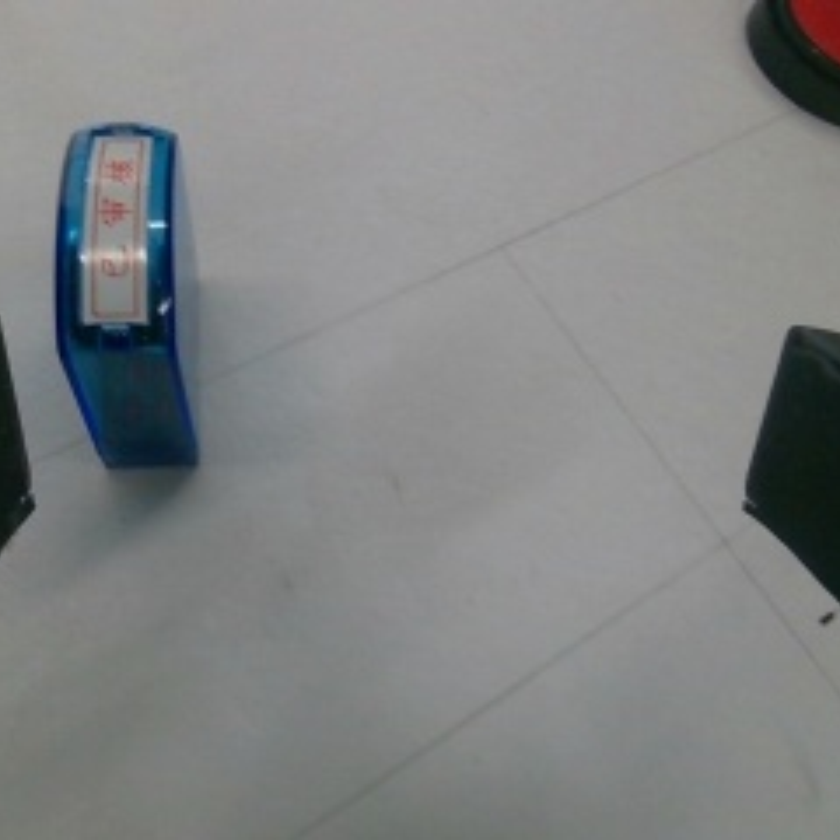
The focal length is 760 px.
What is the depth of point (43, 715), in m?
0.14
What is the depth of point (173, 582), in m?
0.15
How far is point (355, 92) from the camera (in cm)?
21.5
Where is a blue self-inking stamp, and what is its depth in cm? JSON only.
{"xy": [127, 281], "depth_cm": 12.0}
